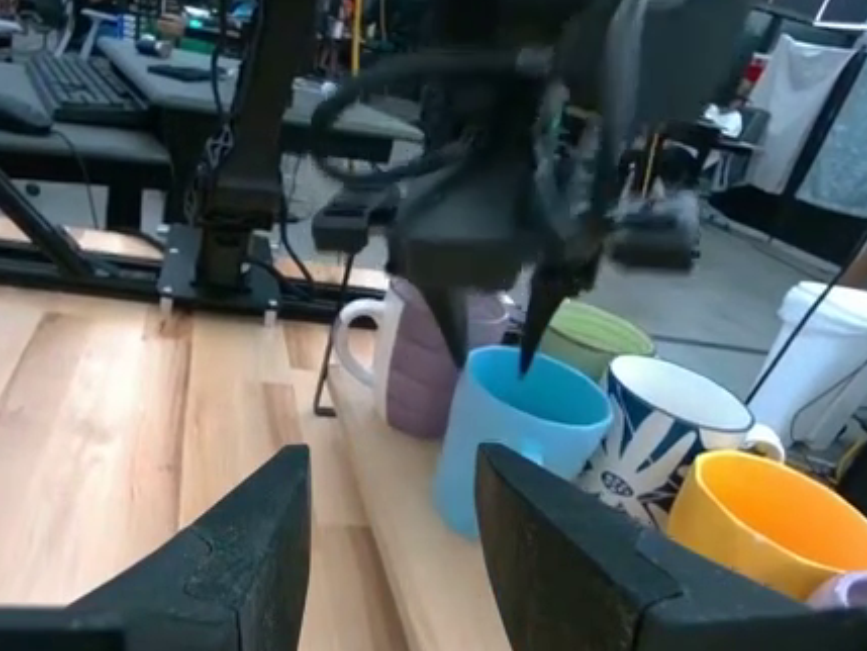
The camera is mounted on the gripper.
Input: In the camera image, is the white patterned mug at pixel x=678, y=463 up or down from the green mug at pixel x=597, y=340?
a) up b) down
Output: b
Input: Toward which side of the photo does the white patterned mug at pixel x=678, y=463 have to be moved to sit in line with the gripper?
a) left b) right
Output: a
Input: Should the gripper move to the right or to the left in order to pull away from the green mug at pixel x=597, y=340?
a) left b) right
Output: a
